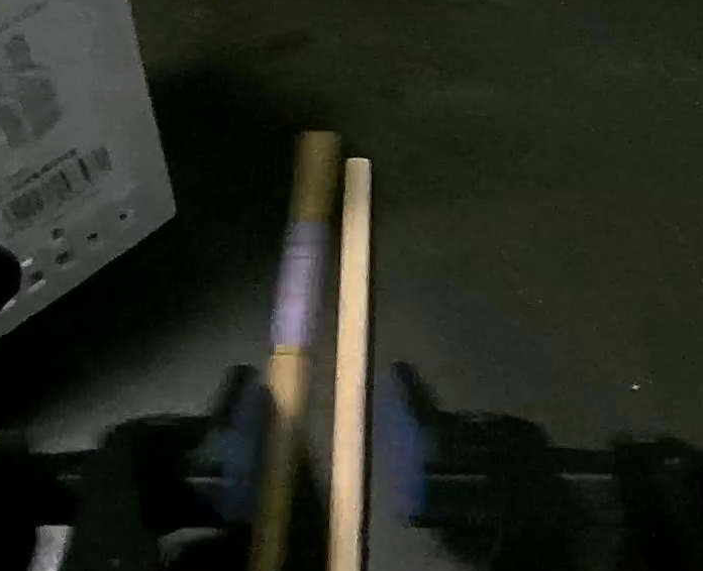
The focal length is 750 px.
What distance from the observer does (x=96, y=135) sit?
152mm

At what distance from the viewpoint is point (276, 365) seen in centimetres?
17.2

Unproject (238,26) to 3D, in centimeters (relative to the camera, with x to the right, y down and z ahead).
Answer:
(-3.9, -8.9, 24.6)

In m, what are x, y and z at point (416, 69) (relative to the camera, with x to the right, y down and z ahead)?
(0.021, -0.070, 0.236)

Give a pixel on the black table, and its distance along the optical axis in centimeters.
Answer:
[612,15], 25.4 centimeters

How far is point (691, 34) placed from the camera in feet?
0.819

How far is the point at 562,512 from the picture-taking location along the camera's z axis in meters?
0.075

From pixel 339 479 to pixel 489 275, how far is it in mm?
76

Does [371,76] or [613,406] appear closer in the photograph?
[613,406]

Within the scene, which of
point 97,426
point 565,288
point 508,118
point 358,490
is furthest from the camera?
point 508,118

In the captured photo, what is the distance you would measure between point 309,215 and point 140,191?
1.83 inches

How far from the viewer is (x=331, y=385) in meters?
0.160

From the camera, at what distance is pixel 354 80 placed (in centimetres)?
23.3

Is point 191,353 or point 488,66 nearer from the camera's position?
point 191,353

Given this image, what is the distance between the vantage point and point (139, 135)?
16.2 centimetres

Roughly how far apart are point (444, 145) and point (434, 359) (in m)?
0.070

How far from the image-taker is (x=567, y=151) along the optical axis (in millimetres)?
220

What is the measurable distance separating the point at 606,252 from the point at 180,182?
12.3 centimetres
